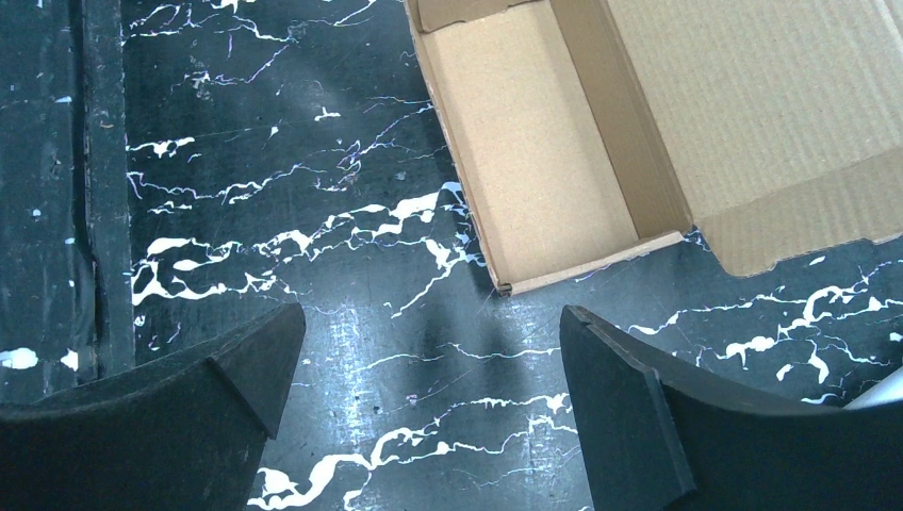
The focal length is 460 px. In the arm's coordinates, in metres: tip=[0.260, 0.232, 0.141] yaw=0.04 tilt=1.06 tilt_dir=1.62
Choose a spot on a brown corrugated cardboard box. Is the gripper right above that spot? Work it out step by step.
Brown corrugated cardboard box: at (647, 117)
Where the gripper would land: (440, 329)
Error right in the picture ≈ 0.109 m
Error up in the picture ≈ 0.105 m
Picture right, in the arm's axes = (cos(yaw), sin(yaw)) = (cos(0.04), sin(0.04)) = (0.999, 0.040)
Picture up, in the arm's axes = (-sin(yaw), cos(yaw)) = (-0.040, 0.999)
Move = error right × picture right + error up × picture up = 0.109 × (0.999, 0.040) + 0.105 × (-0.040, 0.999) = (0.105, 0.109) m
Goal = tip + move = (0.260, 0.232) + (0.105, 0.109) = (0.365, 0.341) m
Distance to move = √(0.105² + 0.109²) = 0.151 m
Lined up (within 0.02 m)? 0.151 ≥ 0.02, so no
